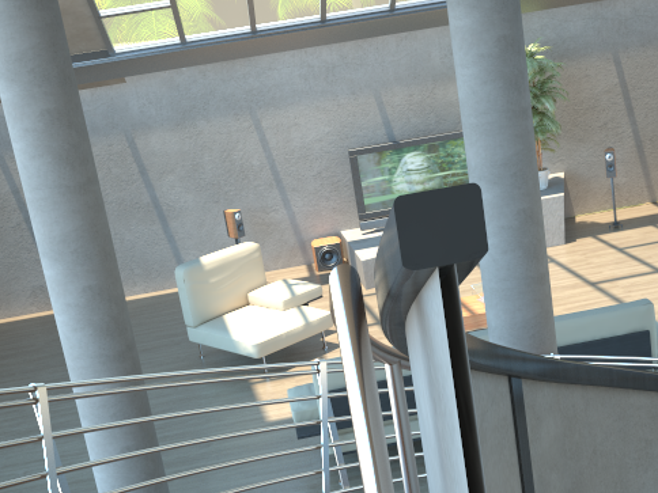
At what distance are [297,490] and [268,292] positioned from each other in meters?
3.52

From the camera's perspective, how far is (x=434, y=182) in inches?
580

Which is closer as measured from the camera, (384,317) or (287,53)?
(384,317)

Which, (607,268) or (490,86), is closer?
(490,86)

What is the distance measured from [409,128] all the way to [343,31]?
1887 mm

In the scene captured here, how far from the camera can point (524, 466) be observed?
3.79m

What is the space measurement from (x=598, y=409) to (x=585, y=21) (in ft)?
36.3

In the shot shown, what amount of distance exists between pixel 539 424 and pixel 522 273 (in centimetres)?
261

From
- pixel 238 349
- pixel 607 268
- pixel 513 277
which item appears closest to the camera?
pixel 513 277

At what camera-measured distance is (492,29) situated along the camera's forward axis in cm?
622

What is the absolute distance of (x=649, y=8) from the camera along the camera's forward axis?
14888 millimetres

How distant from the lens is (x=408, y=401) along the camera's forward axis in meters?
8.91

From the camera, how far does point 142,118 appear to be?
575 inches

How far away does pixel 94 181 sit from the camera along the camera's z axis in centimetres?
633

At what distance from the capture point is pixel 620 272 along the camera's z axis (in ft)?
42.2

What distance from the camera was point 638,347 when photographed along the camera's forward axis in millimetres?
8989

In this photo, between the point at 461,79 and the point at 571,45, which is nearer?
the point at 461,79

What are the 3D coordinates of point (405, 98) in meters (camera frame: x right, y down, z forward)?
(0.95, -1.81, 14.86)

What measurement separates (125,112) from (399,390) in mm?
12165

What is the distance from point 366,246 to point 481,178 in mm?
7796

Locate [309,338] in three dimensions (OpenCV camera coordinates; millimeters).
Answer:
(-199, 952, 12400)

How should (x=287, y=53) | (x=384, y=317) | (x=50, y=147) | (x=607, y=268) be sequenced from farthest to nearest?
(x=287, y=53), (x=607, y=268), (x=50, y=147), (x=384, y=317)

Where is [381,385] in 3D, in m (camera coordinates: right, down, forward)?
(0.39, 1.02, 8.85)
